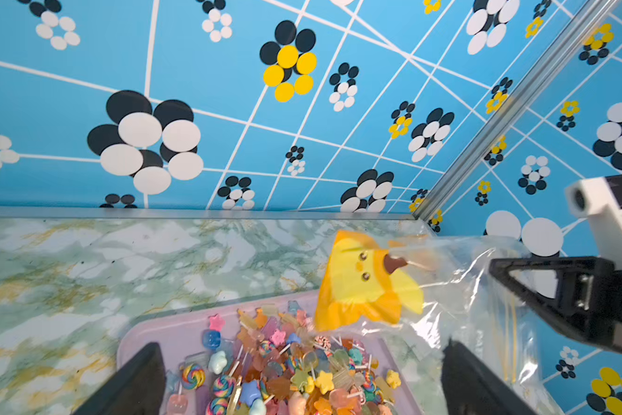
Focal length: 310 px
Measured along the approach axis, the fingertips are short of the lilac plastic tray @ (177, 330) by 218 millimeters.
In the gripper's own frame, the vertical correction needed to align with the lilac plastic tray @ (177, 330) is 257 millimeters down.
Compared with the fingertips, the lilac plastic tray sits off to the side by 154 millimeters left.
